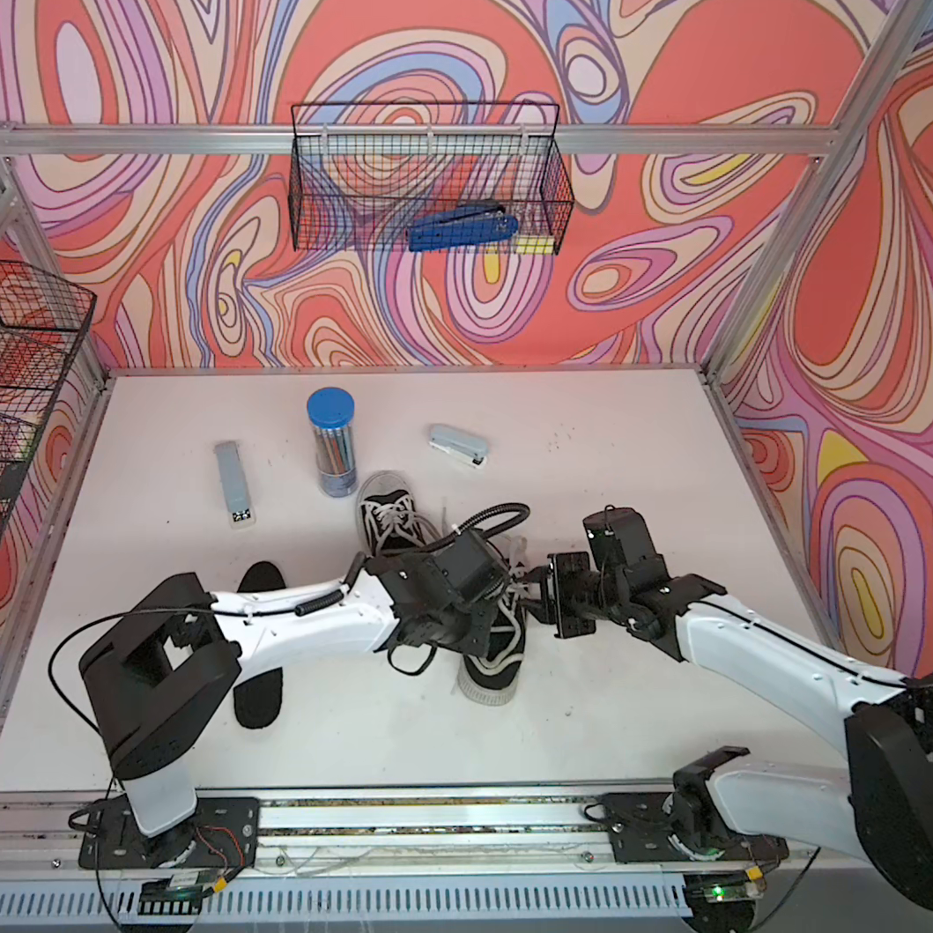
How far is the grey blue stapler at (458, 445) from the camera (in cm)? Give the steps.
Opposite edges: (428, 430), (489, 460)
Actual size ≈ 11.3 cm
Size in pixels = √((489 - 428)² + (460 - 430)²) = 68 px
Focal length ≈ 650 px
Depth = focal length × actual size / size in pixels = 650 × 11.3 / 68 = 108.0 cm
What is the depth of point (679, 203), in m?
1.015
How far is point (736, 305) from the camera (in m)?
1.172
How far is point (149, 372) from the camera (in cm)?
126.4
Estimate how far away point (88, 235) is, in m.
1.034
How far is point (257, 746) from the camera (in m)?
0.811
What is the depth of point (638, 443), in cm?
111.9
